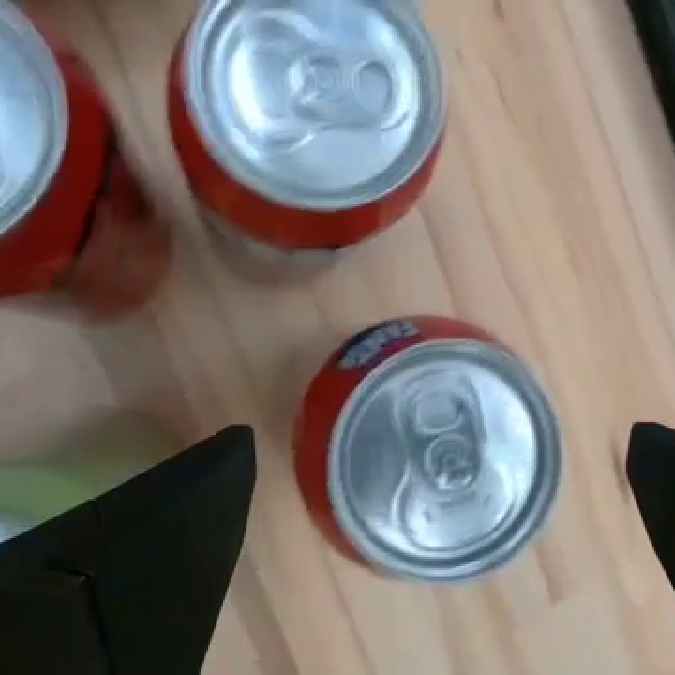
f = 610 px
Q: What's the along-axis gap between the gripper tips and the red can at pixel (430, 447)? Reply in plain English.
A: In the pointing direction, the distance still to close between the jaws and the red can at pixel (430, 447) is 16 millimetres.
